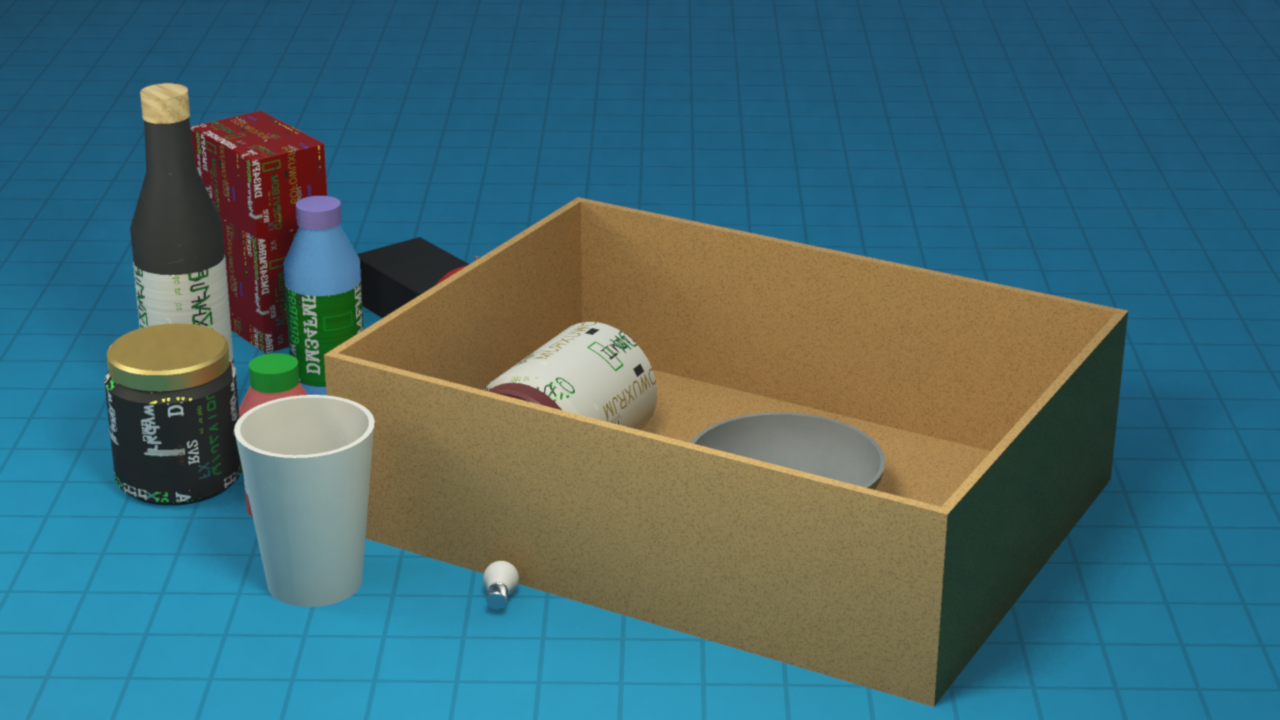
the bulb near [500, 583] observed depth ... 1.3 m.
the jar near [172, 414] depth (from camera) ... 1.4 m.
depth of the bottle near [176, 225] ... 1.5 m.
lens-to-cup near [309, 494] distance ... 1.3 m.
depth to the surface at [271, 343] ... 1.6 m.
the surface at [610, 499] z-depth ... 1.3 m.
